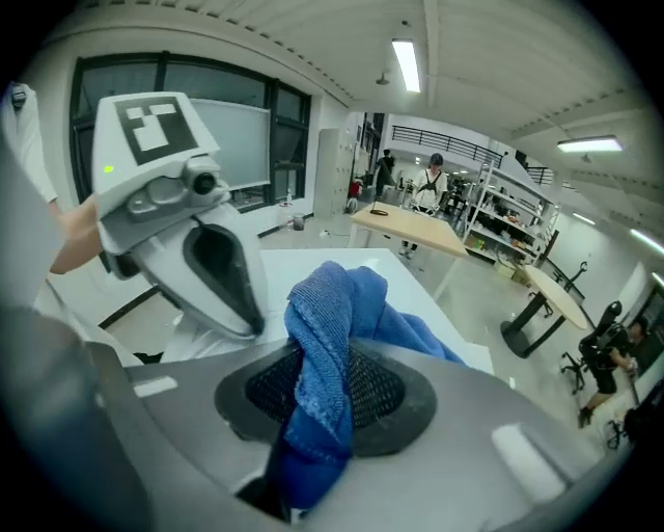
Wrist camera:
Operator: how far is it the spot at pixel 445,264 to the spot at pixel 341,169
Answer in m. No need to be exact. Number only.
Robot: 2.6
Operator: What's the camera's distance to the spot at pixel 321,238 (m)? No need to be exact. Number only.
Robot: 2.5
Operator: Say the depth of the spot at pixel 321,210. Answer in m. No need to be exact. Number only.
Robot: 3.1
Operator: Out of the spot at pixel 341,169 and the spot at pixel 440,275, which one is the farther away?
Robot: spot at pixel 341,169
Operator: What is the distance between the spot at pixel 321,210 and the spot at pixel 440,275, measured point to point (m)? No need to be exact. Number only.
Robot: 2.5
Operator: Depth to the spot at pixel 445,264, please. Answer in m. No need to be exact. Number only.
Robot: 2.3
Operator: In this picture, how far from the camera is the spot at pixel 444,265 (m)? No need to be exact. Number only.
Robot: 2.3
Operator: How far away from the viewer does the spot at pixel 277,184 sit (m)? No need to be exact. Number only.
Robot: 2.6
